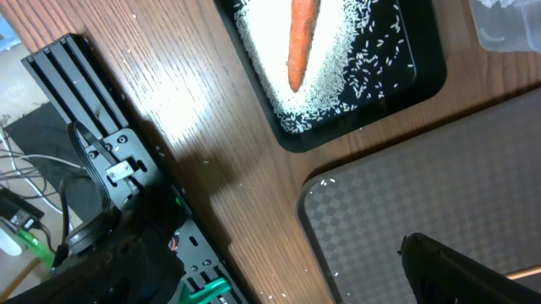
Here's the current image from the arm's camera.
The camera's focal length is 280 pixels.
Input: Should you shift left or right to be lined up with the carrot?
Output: Right.
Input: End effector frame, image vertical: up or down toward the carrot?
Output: Up.
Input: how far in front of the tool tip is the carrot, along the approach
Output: 0.226 metres.
